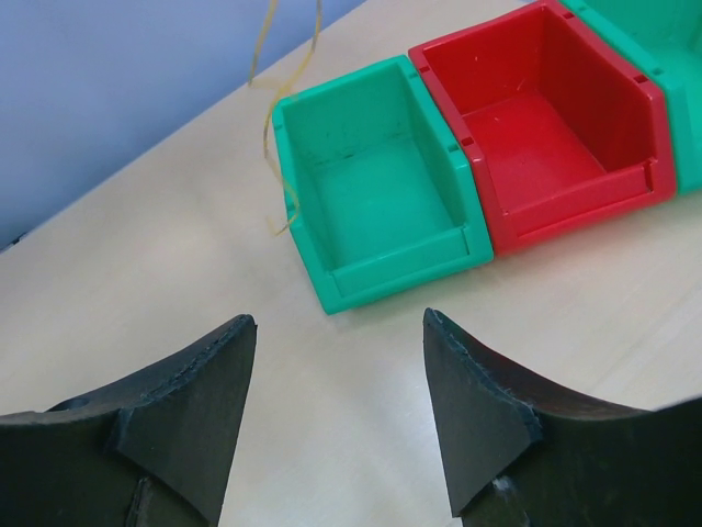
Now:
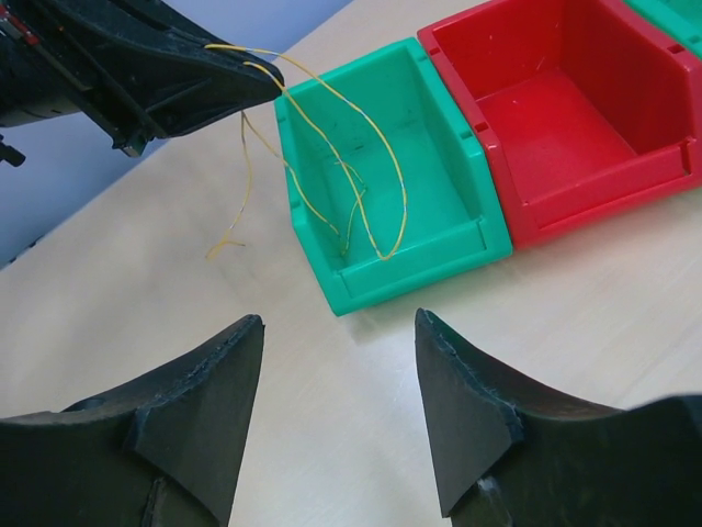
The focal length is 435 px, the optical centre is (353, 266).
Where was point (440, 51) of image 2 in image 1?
[429, 69]
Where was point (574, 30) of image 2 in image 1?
[551, 55]
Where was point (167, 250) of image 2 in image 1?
[157, 250]
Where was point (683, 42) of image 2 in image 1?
[647, 73]
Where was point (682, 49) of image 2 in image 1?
[646, 80]
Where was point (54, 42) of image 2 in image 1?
moved
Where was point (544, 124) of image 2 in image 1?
[523, 141]
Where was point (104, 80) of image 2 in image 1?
moved
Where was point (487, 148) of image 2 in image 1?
[472, 161]
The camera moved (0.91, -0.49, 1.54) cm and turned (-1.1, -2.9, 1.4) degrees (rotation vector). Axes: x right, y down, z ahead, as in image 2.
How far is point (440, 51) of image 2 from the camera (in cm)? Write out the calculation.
Same point in image 1: (429, 69)
Lens distortion: small
Without the rotation = (429, 69) rotated by (1.1, 2.9, -1.4) degrees = (448, 55)
Disparity in x = 448 − 440 = 8 px, too small to triangulate
Depth ≈ 29.9 cm
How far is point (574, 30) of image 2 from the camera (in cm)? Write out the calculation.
Same point in image 1: (551, 55)
Lens distortion: small
Without the rotation = (551, 55) rotated by (1.1, 2.9, -1.4) degrees = (575, 34)
Disparity in y = 34 − 30 = 4 px, too small to triangulate
Depth ≈ 31.7 cm
